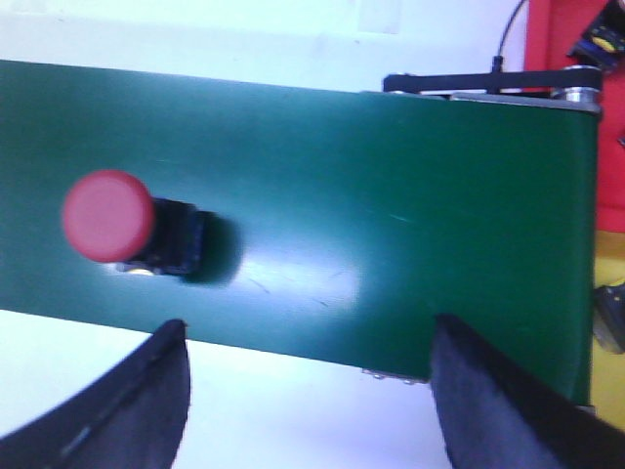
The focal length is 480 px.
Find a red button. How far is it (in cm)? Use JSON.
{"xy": [109, 207], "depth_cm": 20.2}
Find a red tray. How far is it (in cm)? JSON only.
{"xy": [557, 21], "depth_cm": 33.8}
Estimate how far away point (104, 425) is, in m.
0.072
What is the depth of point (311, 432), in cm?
31.0
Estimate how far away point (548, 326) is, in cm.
23.8
